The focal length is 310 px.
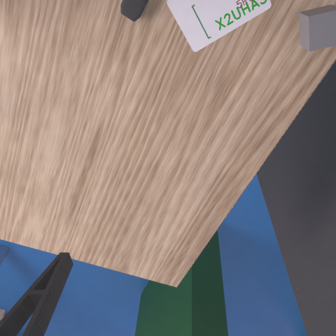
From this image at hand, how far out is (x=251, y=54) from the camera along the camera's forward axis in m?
0.310

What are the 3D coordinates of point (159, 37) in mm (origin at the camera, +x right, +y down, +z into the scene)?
(-8, -130, 309)

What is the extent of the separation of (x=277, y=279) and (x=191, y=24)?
1.776m

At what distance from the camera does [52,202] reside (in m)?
0.437

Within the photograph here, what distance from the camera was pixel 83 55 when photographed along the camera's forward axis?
0.326m

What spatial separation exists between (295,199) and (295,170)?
0.089 metres

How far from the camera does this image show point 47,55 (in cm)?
32.9

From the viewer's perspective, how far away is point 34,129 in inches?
14.83

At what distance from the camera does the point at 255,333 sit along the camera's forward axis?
82.07 inches

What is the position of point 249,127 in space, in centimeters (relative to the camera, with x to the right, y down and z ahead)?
(9.7, -4.8, 35.5)

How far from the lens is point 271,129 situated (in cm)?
35.5

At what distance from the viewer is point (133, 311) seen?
6.541 ft

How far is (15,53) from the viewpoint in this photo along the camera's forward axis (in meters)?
0.330

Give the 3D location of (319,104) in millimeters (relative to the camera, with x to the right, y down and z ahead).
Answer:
(413, -173, 800)
